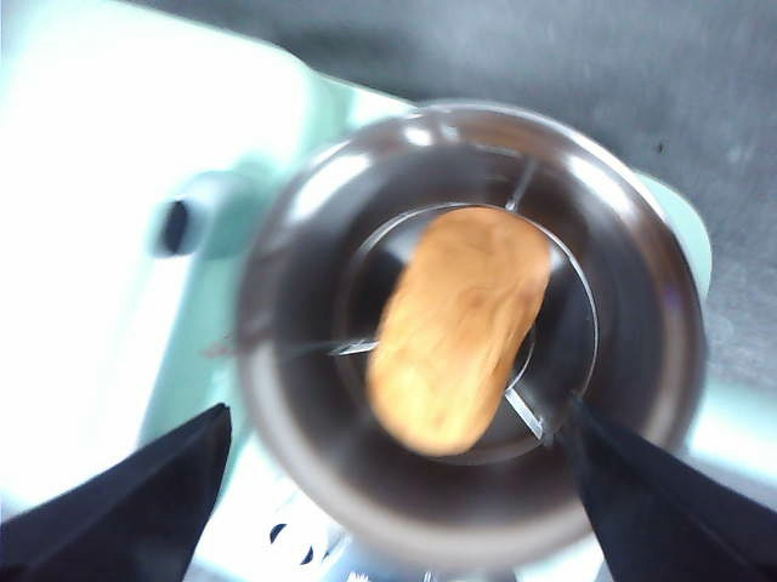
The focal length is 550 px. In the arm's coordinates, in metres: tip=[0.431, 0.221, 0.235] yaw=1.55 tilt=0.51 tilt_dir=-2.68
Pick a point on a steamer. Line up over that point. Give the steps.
Steamer: pixel (633, 218)
Going straight down, the gripper lands at: (451, 388)
Offset right in the image ~ 0.057 m
Offset up in the image ~ 0.053 m
Image right, in the arm's axes = (cos(yaw), sin(yaw)) = (cos(1.55), sin(1.55)) = (0.021, 1.000)
Image up, in the arm's axes = (-sin(yaw), cos(yaw)) = (-1.000, 0.021)
Move = offset right * image right + offset up * image up = 0.057 * (0.021, 1.000) + 0.053 * (-1.000, 0.021) = (-0.052, 0.058) m
New position = tip + move = (0.431, 0.221) + (-0.052, 0.058) = (0.379, 0.279) m
Distance to move = sqrt((-0.052)**2 + 0.058**2) = 0.078 m
Lined up already (within 0.02 m)? 0.078 >= 0.02, so no
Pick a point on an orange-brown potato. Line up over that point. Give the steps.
Orange-brown potato: pixel (461, 325)
Going straight down, the gripper lands at: (451, 388)
Offset right in the image ~ 0.005 m
Offset up in the image ~ 0.022 m
Image right, in the arm's axes = (cos(yaw), sin(yaw)) = (cos(1.55), sin(1.55)) = (0.021, 1.000)
Image up, in the arm's axes = (-sin(yaw), cos(yaw)) = (-1.000, 0.021)
Move = offset right * image right + offset up * image up = 0.005 * (0.021, 1.000) + 0.022 * (-1.000, 0.021) = (-0.022, 0.005) m
New position = tip + move = (0.431, 0.221) + (-0.022, 0.005) = (0.409, 0.226) m
Distance to move = sqrt((-0.022)**2 + 0.005**2) = 0.023 m
Lined up already (within 0.02 m)? 0.023 >= 0.02, so no
